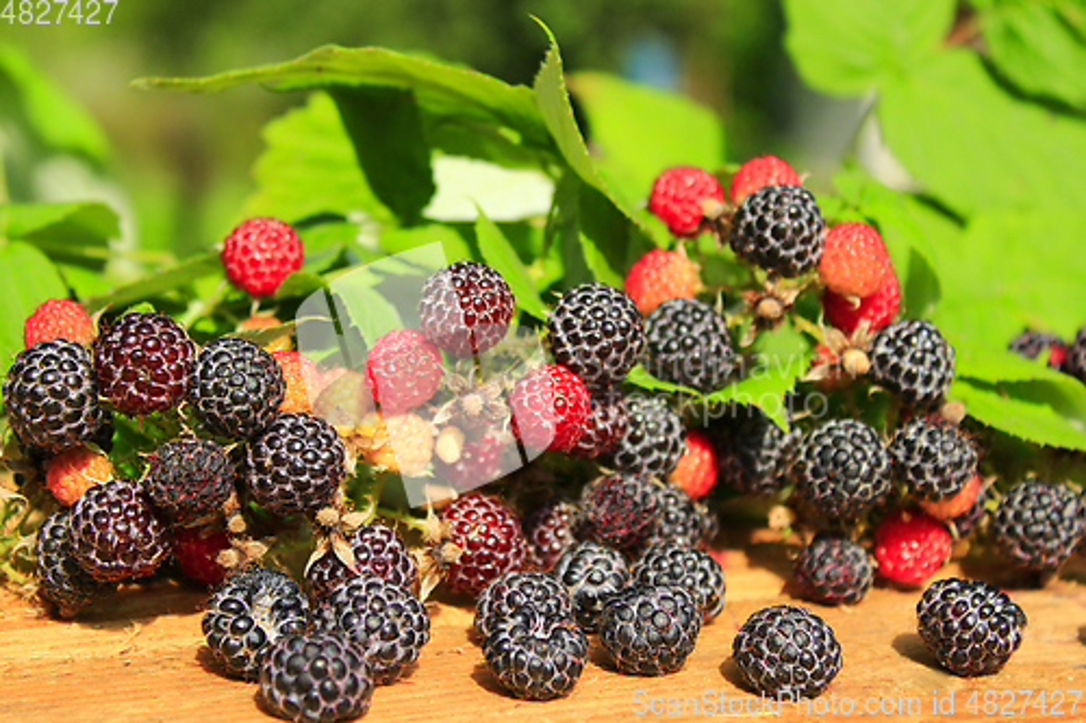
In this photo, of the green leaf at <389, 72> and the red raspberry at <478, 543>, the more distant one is the green leaf.
